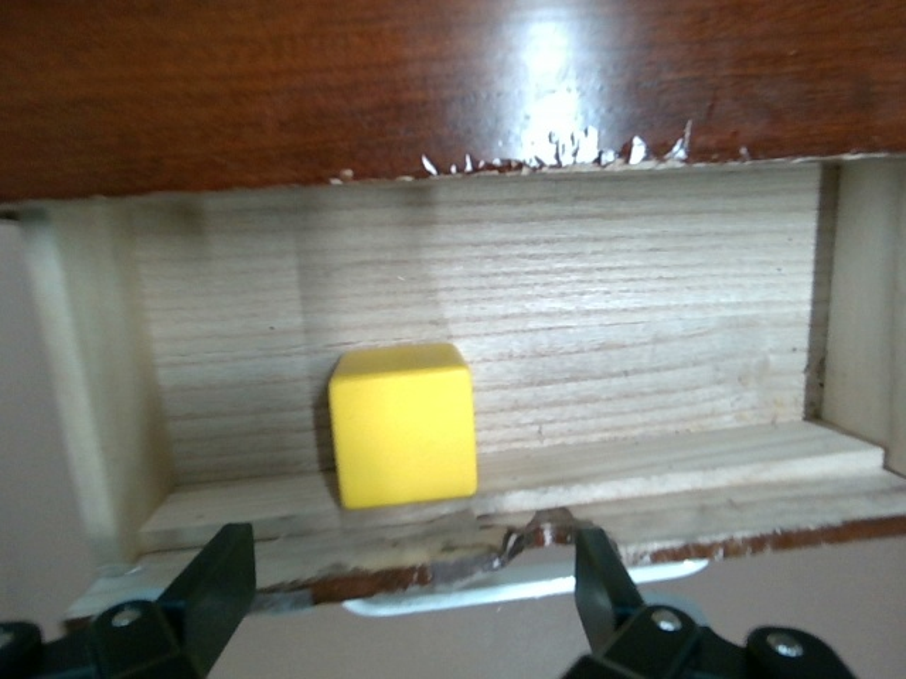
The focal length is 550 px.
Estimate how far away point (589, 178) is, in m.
0.23
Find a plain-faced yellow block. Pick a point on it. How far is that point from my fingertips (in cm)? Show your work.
Where the fingertips would meet: at (420, 541), depth ~ 16.4 cm
Plain-faced yellow block: at (401, 399), depth ~ 19.1 cm
Forward = object depth - fingertip depth = 19.1 - 16.4 = 2.7 cm
Right of the fingertips ~ -0.8 cm
Down from the fingertips ~ -4.0 cm
Total distance = sqrt(forward**2 + right**2 + down**2) = sqrt(2.7**2 + (-0.8)**2 + (-4.0)**2) = 4.9 cm
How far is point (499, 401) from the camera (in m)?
0.24
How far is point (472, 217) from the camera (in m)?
0.23
